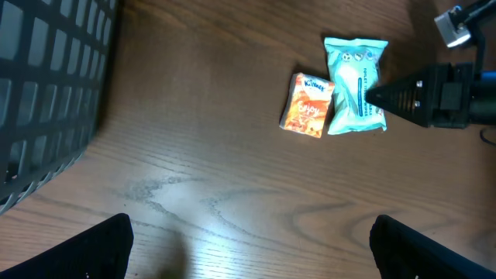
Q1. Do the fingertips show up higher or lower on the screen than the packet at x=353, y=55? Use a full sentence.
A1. In the picture, the fingertips appear lower than the packet at x=353, y=55.

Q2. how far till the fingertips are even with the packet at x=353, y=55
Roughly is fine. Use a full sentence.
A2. For the fingertips to be even with the packet at x=353, y=55, the arm must advance 266 mm.

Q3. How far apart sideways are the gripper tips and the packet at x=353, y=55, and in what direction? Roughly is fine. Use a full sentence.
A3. In the left-right direction, the packet at x=353, y=55 is displaced from the claw by 134 mm right.

